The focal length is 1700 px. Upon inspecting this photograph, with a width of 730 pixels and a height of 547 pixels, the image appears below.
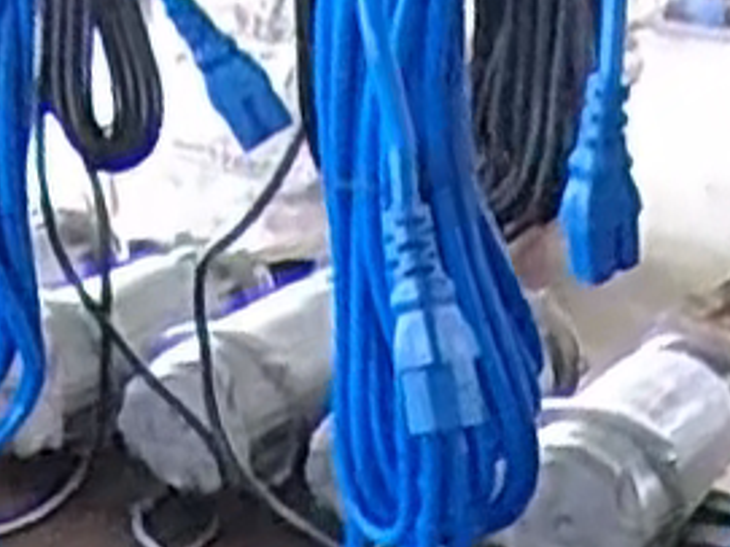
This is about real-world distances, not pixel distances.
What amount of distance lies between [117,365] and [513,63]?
18.48 inches

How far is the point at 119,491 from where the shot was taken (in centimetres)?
139.9

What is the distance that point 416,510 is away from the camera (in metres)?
0.65

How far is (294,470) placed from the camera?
1.32m

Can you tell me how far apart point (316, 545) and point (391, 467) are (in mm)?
576

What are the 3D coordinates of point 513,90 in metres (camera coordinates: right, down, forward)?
(0.082, -0.101, 0.945)

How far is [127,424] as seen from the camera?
1346mm

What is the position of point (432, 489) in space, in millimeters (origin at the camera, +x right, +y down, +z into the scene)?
(26, 82, 646)

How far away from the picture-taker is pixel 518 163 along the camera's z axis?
37.92 inches

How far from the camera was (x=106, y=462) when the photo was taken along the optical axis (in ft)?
4.57

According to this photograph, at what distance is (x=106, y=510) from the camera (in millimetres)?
1389

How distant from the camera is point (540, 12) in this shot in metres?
0.94

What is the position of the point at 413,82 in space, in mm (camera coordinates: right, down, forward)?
(17, -67, 603)

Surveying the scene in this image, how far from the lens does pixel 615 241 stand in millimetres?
546
